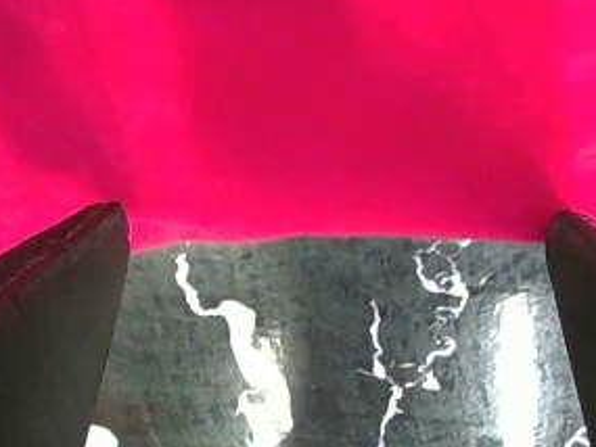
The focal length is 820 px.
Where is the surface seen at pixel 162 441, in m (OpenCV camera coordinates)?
(-0.034, 0.055, 0.218)

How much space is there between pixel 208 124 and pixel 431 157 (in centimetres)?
4.0

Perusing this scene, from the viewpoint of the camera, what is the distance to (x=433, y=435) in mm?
218

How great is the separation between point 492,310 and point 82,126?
103 millimetres

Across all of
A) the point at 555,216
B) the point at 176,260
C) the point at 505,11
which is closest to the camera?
the point at 505,11

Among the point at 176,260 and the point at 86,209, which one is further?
the point at 176,260

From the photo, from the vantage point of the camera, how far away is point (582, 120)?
139 millimetres

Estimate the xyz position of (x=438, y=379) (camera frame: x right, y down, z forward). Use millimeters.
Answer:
(35, 38, 206)

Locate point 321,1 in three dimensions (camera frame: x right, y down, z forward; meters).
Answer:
(0.004, -0.036, 0.128)

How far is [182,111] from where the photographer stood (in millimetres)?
142

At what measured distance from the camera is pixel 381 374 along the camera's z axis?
0.204 meters

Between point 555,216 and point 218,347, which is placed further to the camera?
point 218,347

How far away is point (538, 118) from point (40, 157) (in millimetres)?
88

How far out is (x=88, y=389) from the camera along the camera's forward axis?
0.133 metres

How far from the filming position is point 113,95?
14.1cm

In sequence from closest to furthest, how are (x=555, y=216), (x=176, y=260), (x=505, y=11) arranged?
1. (x=505, y=11)
2. (x=555, y=216)
3. (x=176, y=260)

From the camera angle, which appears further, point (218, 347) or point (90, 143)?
point (218, 347)

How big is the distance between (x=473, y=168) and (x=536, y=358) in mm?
75

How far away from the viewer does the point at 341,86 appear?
13.7cm

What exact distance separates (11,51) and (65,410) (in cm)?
5.9

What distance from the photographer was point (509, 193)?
0.150m

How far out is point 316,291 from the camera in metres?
0.188

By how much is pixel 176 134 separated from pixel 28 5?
0.107 ft
